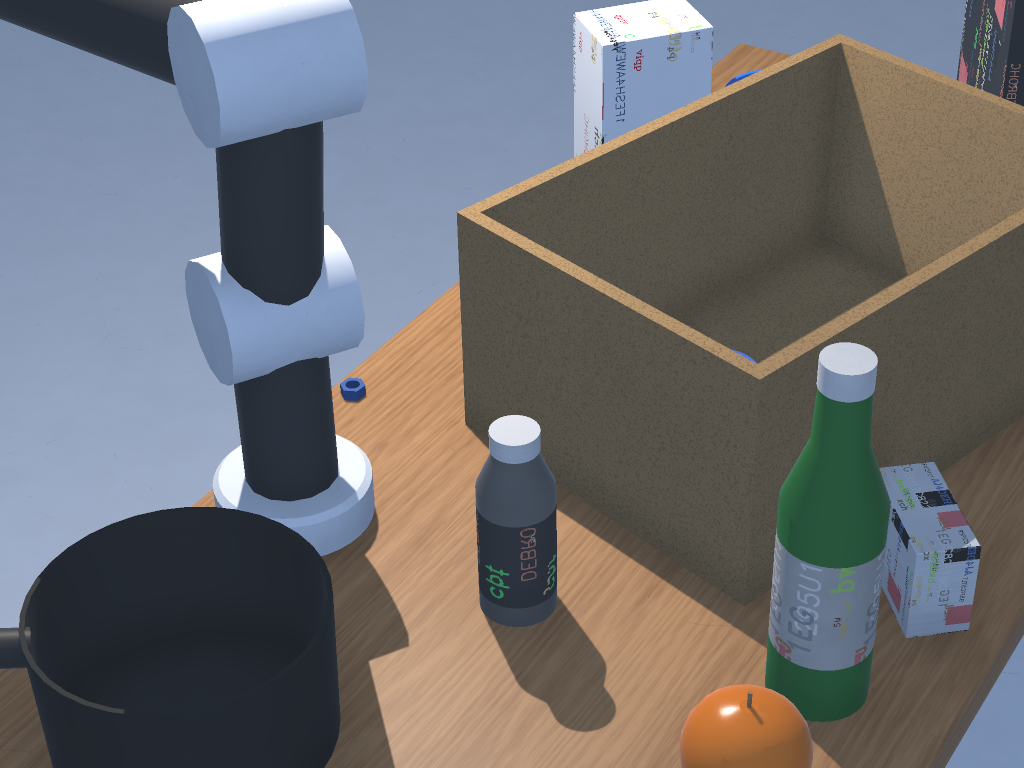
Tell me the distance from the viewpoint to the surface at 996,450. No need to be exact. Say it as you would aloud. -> one hundred thirty-two centimetres
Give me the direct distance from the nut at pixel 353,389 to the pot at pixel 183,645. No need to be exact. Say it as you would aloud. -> twenty-seven centimetres
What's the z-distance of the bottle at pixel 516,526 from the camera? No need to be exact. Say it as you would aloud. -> one hundred fourteen centimetres
